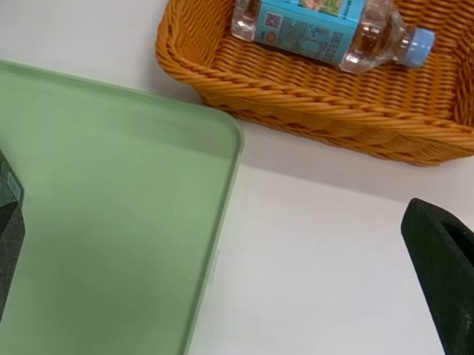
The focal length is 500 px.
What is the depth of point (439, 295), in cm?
10.1
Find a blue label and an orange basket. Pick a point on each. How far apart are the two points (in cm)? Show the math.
Blue label: pixel (312, 8), depth: about 42.2 cm
Orange basket: pixel (461, 107), depth: about 44.1 cm
Offset in the image plane: about 16.0 cm
Depth offset = 44.1 - 42.2 = 1.9 cm
Distance = sqrt(offset in the image plane^2 + depth offset^2) = sqrt(16.0^2 + 1.9^2) = 16.1 cm
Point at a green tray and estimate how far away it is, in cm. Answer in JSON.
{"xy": [121, 153], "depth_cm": 44.6}
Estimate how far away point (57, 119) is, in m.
0.461
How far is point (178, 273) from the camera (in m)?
0.403
